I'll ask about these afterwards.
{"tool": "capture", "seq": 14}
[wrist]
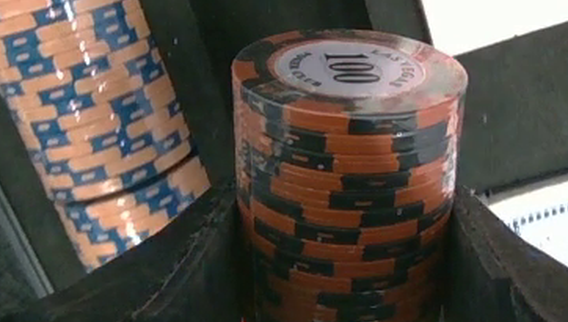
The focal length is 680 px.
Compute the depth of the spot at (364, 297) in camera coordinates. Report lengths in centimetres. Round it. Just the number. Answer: 11
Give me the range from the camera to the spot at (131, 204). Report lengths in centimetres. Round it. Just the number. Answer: 17
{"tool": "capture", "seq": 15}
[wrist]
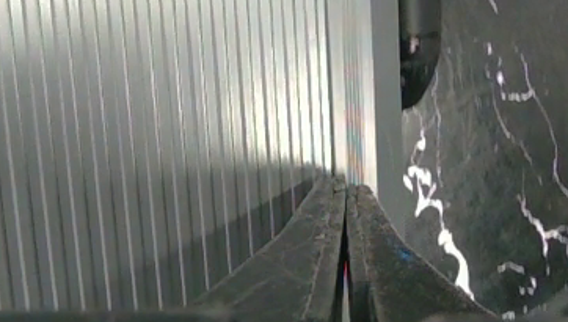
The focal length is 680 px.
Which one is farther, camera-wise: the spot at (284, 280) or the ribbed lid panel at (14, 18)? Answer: ribbed lid panel at (14, 18)
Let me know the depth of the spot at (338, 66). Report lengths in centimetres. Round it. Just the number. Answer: 15
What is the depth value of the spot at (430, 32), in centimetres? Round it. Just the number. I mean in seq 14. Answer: 16
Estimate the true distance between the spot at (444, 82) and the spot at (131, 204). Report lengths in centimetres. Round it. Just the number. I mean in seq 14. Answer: 9
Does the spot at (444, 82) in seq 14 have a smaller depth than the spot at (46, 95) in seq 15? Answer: Yes.
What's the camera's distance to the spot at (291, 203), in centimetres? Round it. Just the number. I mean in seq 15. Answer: 15
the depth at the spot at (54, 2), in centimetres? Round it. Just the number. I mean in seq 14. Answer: 15
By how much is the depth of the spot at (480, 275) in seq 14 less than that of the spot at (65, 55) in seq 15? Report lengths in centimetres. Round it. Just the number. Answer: 4
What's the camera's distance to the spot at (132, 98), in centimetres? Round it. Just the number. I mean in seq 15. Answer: 14
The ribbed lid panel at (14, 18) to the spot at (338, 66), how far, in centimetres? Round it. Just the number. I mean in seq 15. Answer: 7
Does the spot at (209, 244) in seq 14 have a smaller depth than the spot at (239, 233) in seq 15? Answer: Yes.
